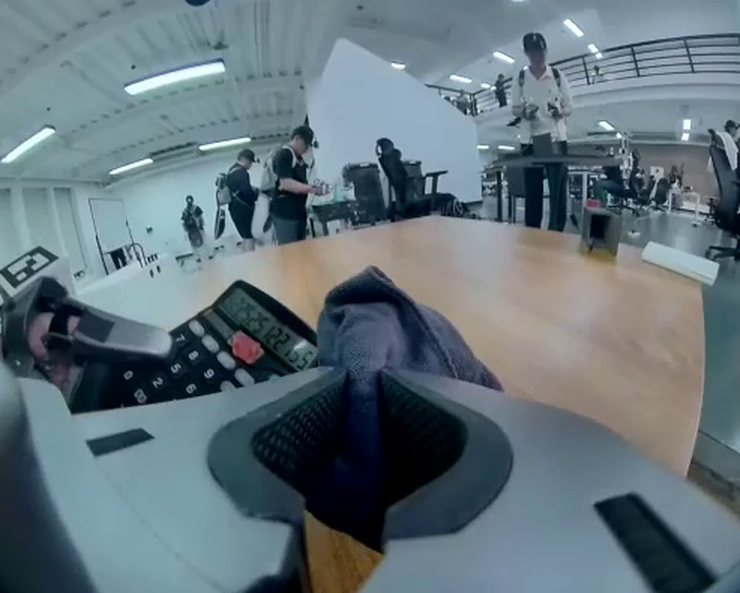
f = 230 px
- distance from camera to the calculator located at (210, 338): 16 cm
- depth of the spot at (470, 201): 465 cm
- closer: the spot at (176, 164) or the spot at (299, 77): the spot at (299, 77)
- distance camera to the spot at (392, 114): 315 cm
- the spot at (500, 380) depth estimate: 18 cm
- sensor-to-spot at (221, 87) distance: 203 cm
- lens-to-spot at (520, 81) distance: 101 cm
